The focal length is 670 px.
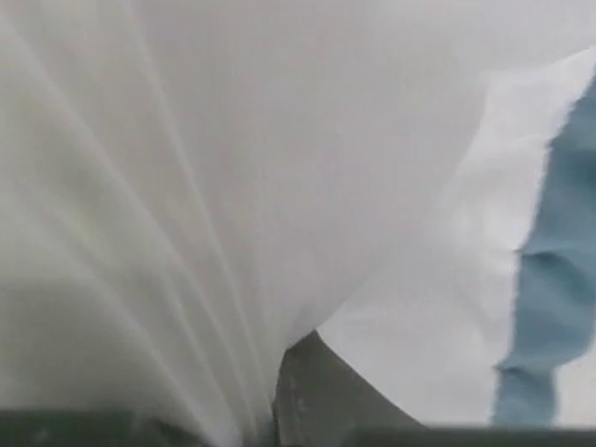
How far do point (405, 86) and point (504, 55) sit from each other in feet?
0.14

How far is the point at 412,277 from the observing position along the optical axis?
8.91 inches

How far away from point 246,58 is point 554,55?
115 millimetres

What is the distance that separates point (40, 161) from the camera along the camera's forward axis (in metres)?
0.19

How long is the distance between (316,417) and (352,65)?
15.2cm

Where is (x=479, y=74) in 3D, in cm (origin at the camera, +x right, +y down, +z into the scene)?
(6.1, -5.1, 23.0)

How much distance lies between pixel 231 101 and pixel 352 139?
4.1 centimetres

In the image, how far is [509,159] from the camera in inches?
9.27

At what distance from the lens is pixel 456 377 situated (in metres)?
0.24

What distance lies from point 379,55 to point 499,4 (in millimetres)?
51

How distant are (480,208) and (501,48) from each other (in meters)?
0.06

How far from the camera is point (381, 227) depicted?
221mm

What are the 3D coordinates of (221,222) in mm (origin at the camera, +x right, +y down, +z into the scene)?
(-24, 0, 203)

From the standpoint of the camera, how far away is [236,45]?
0.20 metres

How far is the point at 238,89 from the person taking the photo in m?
0.20

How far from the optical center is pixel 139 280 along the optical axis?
197 millimetres

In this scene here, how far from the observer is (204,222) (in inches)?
7.92

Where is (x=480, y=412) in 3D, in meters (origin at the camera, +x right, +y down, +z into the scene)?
(0.067, 0.069, 0.246)
